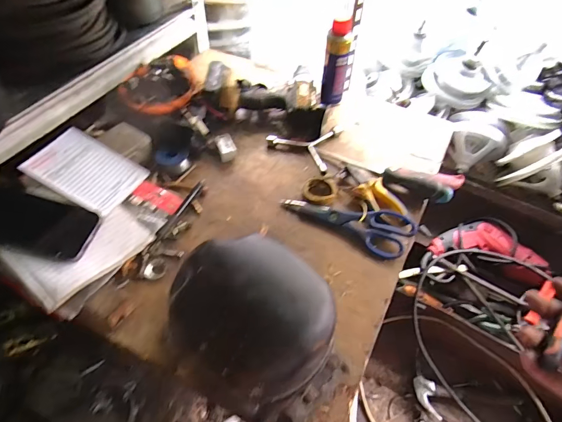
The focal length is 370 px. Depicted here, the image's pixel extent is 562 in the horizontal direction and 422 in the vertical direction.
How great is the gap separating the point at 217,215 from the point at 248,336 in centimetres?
31.1

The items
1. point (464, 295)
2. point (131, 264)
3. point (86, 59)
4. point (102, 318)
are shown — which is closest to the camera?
point (102, 318)

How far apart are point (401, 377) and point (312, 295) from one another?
0.54 m

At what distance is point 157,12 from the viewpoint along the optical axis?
80.8cm

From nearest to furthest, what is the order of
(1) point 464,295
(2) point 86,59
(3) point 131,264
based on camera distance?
(3) point 131,264 → (2) point 86,59 → (1) point 464,295

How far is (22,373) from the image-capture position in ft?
2.23

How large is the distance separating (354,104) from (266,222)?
0.46 meters

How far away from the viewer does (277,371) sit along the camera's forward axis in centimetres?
31.3

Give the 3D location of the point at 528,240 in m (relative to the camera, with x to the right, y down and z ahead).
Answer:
(0.551, 0.066, 0.834)

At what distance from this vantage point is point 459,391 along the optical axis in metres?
0.72

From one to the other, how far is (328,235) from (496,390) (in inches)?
20.05

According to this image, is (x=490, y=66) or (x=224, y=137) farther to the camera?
(x=490, y=66)

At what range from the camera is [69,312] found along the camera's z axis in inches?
17.76

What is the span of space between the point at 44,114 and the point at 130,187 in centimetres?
21.5

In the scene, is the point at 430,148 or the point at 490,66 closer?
the point at 430,148

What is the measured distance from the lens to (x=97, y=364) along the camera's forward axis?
74.9cm

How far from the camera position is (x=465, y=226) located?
2.681 feet

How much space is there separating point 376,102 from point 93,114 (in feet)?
2.04

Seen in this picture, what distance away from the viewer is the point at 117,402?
0.69m

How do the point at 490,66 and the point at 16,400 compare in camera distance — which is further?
the point at 490,66

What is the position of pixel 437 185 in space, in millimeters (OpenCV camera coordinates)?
(251, -41, 601)

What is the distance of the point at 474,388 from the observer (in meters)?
0.75

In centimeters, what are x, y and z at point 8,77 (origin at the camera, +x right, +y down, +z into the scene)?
(-43.1, -21.1, 59.3)
